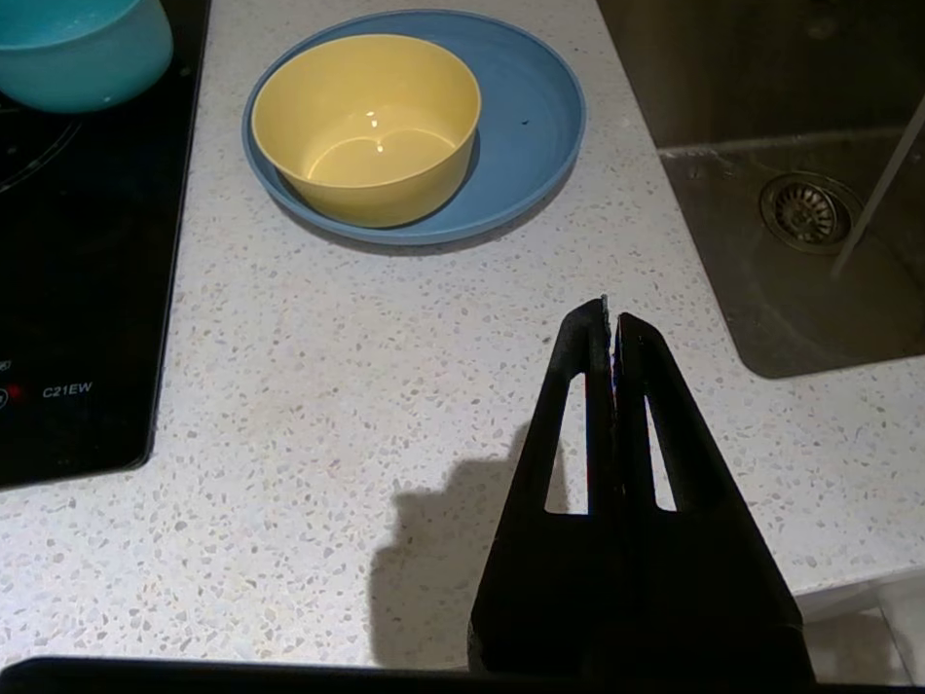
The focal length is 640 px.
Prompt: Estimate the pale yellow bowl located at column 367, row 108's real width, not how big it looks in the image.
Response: 4.8 inches

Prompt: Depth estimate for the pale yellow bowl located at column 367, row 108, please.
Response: 14.7 inches

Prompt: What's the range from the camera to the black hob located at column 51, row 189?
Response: 13.8 inches

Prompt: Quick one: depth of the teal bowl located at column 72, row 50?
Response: 13.2 inches

